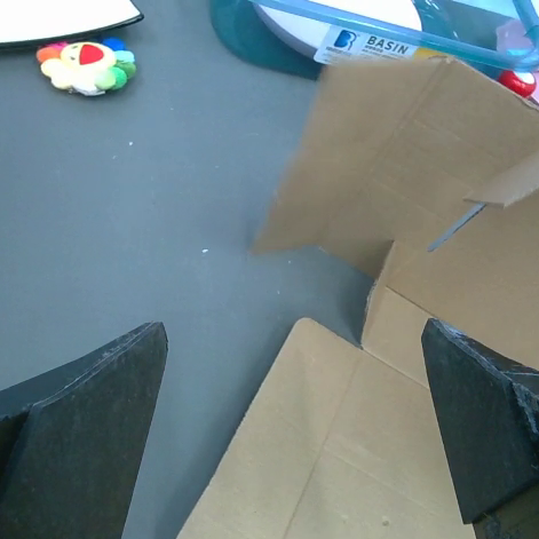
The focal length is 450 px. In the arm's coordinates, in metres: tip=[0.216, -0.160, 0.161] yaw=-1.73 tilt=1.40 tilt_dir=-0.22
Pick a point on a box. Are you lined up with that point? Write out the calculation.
Box: at (333, 464)
Spot straight below the gripper: (216, 420)
Offset right in the image ≈ 0.075 m
Offset up in the image ≈ -0.021 m
Image right, in the arm's axes = (cos(yaw), sin(yaw)) = (cos(-1.73), sin(-1.73)) = (-0.159, -0.987)
Image up, in the arm's axes = (-sin(yaw), cos(yaw)) = (0.987, -0.159)
Move = offset right * image right + offset up * image up = 0.075 * (-0.159, -0.987) + (-0.021) * (0.987, -0.159) = (-0.033, -0.071) m
New position = tip + move = (0.216, -0.160) + (-0.033, -0.071) = (0.183, -0.231) m
Length of the move = sqrt((-0.033)^2 + (-0.071)^2) = 0.078 m
Lined up (within 0.02 m)? 0.078 >= 0.02, so no
